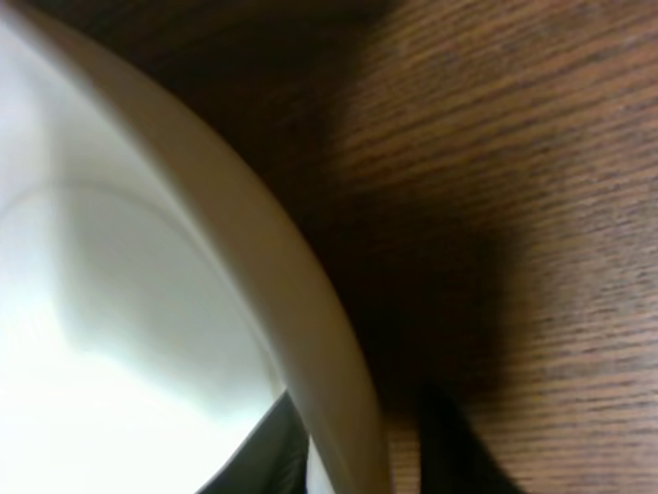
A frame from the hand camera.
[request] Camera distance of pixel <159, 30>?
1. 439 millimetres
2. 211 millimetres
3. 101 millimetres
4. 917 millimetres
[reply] 3. 101 millimetres
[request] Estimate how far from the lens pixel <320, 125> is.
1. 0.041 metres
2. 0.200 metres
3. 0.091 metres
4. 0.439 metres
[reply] 3. 0.091 metres
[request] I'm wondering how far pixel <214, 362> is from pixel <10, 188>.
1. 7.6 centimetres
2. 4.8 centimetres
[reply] 1. 7.6 centimetres
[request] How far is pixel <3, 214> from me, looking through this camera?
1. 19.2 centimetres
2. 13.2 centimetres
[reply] 2. 13.2 centimetres
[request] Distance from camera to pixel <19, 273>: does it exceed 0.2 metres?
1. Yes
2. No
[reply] 2. No
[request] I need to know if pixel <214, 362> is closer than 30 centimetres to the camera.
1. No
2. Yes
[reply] 2. Yes
